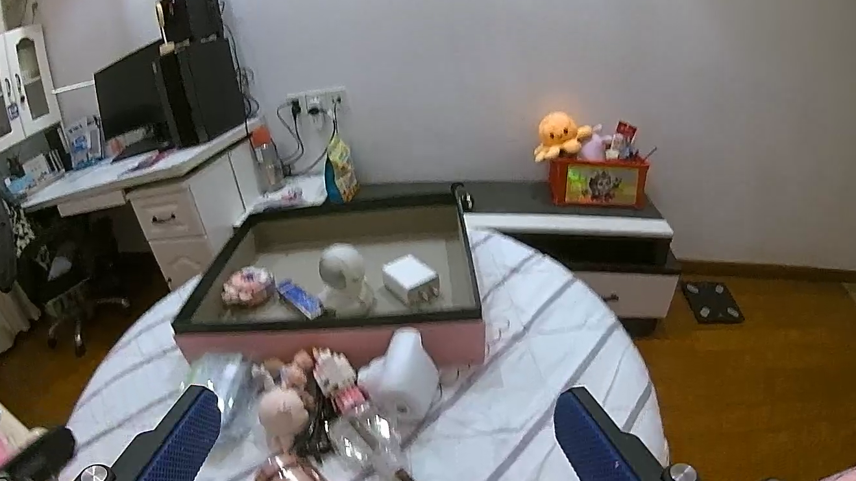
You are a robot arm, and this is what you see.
Operator: In a Cartesian frame with y pointing up over the image, would subtracting the y of the white plug from the y of the pig doll give a positive or negative number?
Robot: negative
Operator: Suppose a robot drags the pig doll a little to the left. Relative to the image, is that toward the centre or away from the centre?
Robot: away from the centre
